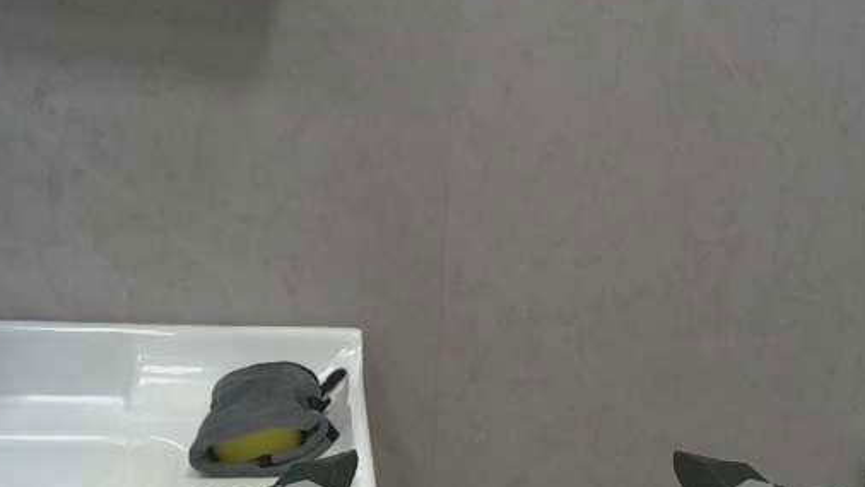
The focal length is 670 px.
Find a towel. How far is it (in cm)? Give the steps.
Pixel: (257, 417)
Edges: (206, 414), (339, 429)
Size in the image = √((339 - 206)² + (429 - 414)²) = 134 px
True size ≈ 10.2 cm
Distance = focal length · true size / size in the image = 670 · 10.2 / 134 = 51.0 cm
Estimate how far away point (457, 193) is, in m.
0.72
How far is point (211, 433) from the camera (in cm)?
48.6
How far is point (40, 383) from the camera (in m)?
0.63
